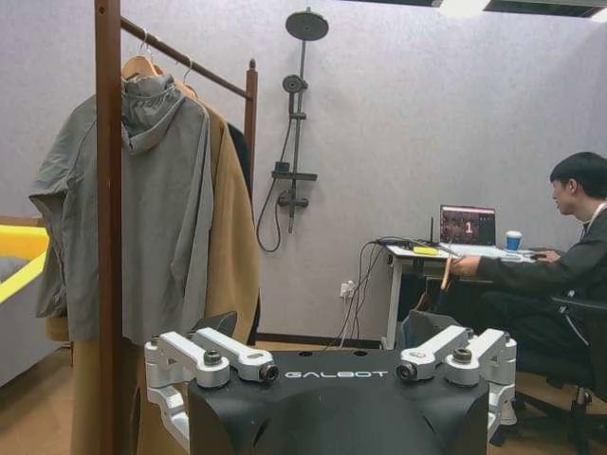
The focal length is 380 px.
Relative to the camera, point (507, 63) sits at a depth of 2.3 metres.
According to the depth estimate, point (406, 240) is 2.2 metres from the camera.
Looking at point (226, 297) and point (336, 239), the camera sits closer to point (226, 297).
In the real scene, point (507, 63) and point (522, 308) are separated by 1.6 metres, point to point.
